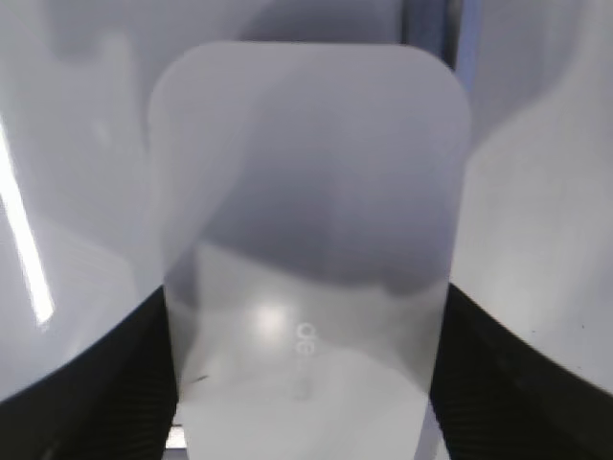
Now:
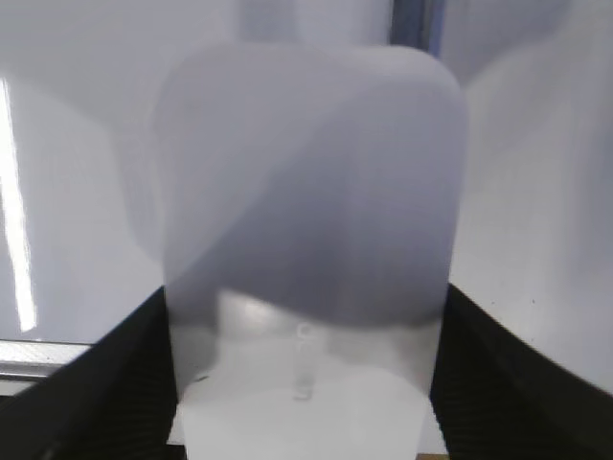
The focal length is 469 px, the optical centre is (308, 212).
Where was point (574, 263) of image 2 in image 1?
out of view
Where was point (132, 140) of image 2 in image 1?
[54, 177]
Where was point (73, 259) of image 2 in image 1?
[7, 325]
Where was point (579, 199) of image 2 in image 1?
out of view
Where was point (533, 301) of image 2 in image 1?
[582, 326]
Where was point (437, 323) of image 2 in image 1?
on the gripper
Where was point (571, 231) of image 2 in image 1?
out of view
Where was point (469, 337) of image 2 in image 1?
on the gripper
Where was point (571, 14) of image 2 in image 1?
out of view
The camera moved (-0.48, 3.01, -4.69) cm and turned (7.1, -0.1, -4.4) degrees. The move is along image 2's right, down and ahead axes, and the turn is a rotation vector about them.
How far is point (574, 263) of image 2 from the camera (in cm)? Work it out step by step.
Same point in image 1: out of view, so can't triangulate
Estimated depth ≈ 20.6 cm
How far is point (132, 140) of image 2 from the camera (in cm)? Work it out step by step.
Same point in image 1: (54, 177)
Lens distortion: small
Corrected for the turn = (54, 177) rotated by (-7.1, 0.1, 4.4) degrees = (57, 216)
Parallax in y = 216 − 140 = 76 px
Pixels from centre = 216 − 212 = 4 px
Depth = (focal length × move down − pixels from centre × move ahead) ÷ parallax = (469 × 3.01 − 4 × (-4.69)) ÷ 76 = (1411.69 − (-18.76)) ÷ 76 = 1430.45 ÷ 76 = 18.8 cm
